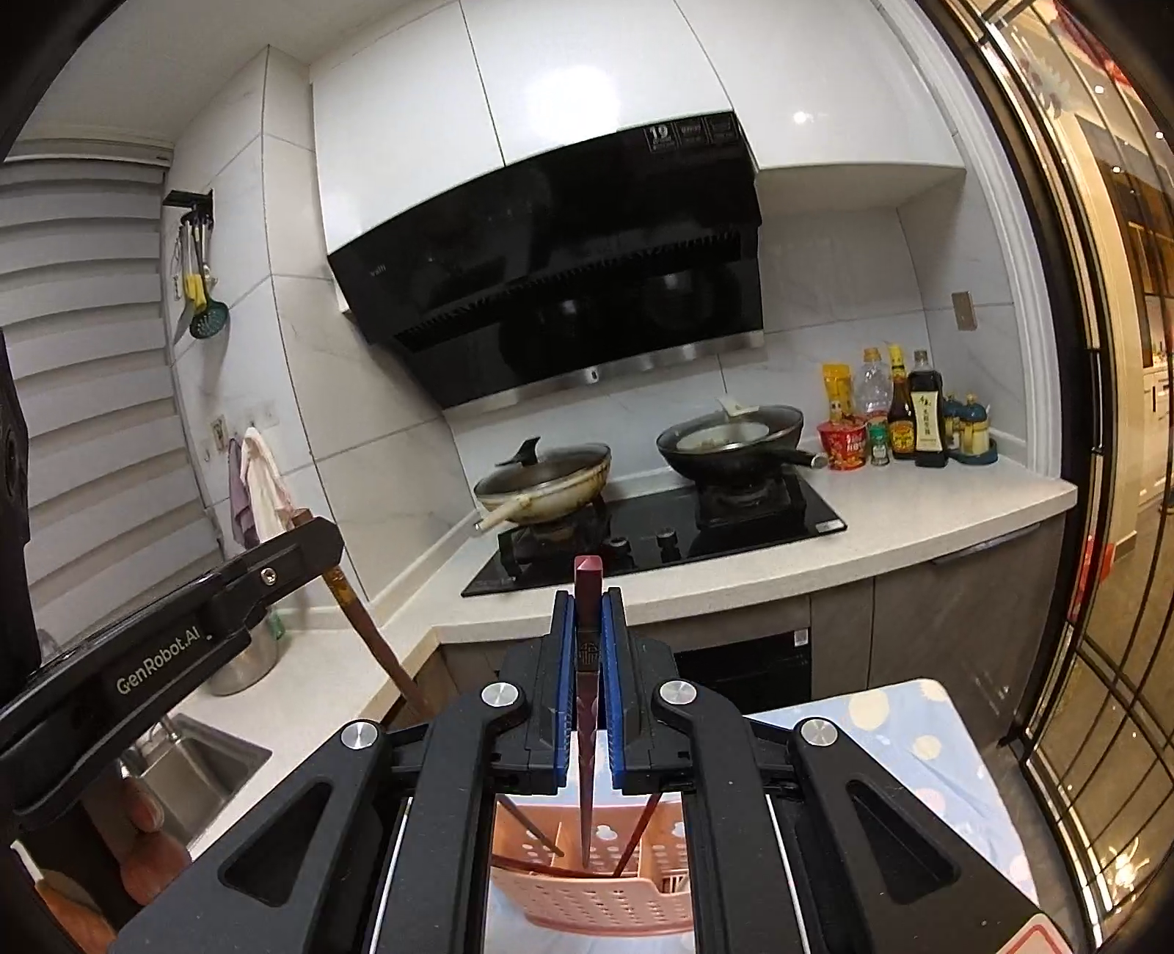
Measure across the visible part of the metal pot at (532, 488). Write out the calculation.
Physical size ≈ 30.2 cm
Edges: (474, 490), (609, 467)
Apparent size = √((609 − 474)² + (490 − 467)²) = 137 px
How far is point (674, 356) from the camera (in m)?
1.096
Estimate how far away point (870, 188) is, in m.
0.736
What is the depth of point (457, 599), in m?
0.887
